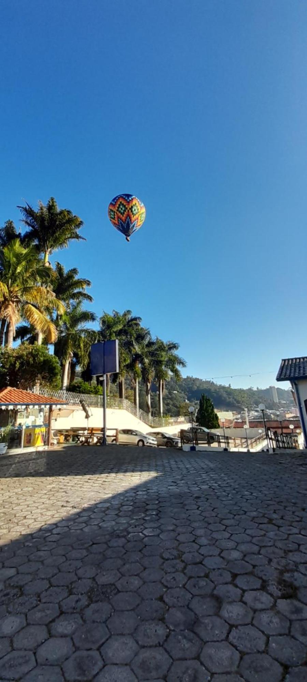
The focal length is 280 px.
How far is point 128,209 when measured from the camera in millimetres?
11734

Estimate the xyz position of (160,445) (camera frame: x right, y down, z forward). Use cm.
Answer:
(54, 806, 2142)

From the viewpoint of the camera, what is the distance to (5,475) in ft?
26.2

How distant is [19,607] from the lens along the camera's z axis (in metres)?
2.44

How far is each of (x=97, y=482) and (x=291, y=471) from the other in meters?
5.05

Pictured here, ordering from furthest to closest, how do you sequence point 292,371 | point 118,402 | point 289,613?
point 118,402, point 292,371, point 289,613

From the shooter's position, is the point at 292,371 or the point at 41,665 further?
the point at 292,371

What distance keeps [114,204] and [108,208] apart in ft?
1.13

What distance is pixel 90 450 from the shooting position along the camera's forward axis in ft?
43.2

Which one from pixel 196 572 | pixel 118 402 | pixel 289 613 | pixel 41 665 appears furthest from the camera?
pixel 118 402

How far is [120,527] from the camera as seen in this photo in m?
3.98

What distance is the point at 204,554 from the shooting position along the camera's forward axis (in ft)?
10.3

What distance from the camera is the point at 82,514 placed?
14.9 ft

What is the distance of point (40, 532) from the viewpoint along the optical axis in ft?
12.8

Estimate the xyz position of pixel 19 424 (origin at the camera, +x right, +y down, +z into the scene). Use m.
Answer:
(-6.36, 3.99, 13.23)

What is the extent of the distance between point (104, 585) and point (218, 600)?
1075 mm

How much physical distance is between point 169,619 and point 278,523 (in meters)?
2.37

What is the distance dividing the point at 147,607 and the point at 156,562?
691mm

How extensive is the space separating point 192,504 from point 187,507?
155mm

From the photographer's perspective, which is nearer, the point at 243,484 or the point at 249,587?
the point at 249,587

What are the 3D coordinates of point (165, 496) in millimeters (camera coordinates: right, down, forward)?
(227, 2993, 5352)

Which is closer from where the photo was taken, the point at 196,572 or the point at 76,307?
the point at 196,572

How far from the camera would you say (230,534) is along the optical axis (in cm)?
363
